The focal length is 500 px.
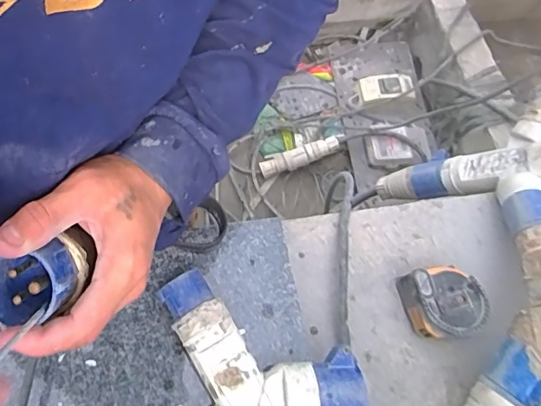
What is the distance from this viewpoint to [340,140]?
1.404 metres

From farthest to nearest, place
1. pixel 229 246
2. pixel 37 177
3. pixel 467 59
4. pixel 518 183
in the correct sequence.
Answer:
1. pixel 467 59
2. pixel 518 183
3. pixel 229 246
4. pixel 37 177

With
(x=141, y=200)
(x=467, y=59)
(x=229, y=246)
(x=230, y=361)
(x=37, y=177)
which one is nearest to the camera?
(x=37, y=177)

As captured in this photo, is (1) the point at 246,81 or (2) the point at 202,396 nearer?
(1) the point at 246,81

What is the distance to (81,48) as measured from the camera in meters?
0.202

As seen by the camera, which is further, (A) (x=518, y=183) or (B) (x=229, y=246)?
(A) (x=518, y=183)

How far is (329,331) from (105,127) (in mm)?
369

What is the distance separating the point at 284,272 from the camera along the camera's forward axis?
1.722ft

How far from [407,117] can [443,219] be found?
830mm

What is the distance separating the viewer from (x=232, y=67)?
0.334 metres

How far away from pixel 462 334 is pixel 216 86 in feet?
1.166

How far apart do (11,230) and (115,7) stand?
12.6 cm

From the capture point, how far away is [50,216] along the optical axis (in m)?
0.250

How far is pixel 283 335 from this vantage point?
19.89 inches

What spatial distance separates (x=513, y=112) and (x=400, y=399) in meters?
0.935

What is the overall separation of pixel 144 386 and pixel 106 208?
0.846ft

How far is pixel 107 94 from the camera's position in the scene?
23.5cm

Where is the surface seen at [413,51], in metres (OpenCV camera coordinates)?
(0.389, -0.433, 1.466)

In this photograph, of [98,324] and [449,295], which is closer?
[98,324]

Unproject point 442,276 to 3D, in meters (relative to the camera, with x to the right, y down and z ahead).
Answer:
(0.164, 0.068, 0.552)

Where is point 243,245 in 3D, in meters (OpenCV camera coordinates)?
(-0.032, 0.041, 0.527)

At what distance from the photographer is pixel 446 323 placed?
0.531 m

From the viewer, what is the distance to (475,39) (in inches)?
53.20
